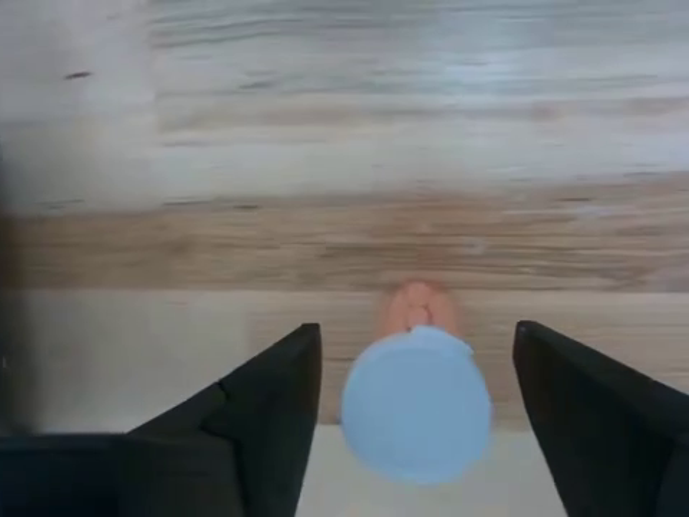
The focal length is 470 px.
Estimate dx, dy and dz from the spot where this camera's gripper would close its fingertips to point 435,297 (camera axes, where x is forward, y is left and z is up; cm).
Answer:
(2.9, -1.0, 0.8)

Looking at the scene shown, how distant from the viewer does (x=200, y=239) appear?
149 millimetres

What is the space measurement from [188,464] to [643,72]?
5.47 inches

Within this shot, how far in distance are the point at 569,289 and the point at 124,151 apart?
141 mm

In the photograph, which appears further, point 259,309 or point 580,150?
point 259,309

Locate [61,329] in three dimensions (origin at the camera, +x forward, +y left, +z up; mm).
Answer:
(163, 96, -24)

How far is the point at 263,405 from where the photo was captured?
69 mm

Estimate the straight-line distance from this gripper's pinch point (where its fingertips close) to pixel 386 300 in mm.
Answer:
34

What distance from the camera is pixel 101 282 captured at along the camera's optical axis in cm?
15.7

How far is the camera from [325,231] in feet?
0.465

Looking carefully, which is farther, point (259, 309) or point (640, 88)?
point (259, 309)

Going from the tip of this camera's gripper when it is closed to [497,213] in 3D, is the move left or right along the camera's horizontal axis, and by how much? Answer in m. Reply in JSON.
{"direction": "right", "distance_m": 0.027}

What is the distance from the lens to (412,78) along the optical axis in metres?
0.130

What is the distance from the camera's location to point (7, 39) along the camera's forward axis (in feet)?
0.491

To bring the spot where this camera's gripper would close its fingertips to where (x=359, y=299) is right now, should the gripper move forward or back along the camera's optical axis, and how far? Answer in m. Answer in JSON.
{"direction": "forward", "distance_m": 0.034}

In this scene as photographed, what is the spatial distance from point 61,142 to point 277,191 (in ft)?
0.236

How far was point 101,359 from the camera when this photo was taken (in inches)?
6.39

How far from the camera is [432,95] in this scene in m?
0.130

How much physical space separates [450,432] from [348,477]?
0.289ft

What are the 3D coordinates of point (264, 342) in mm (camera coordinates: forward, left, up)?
(151, 25, -27)

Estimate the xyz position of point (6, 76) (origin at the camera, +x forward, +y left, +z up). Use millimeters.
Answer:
(152, 105, 57)

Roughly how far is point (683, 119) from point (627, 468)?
102mm

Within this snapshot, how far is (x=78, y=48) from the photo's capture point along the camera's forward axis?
0.146 meters

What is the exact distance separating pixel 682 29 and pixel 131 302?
18.0 cm

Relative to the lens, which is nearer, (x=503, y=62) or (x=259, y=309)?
(x=503, y=62)
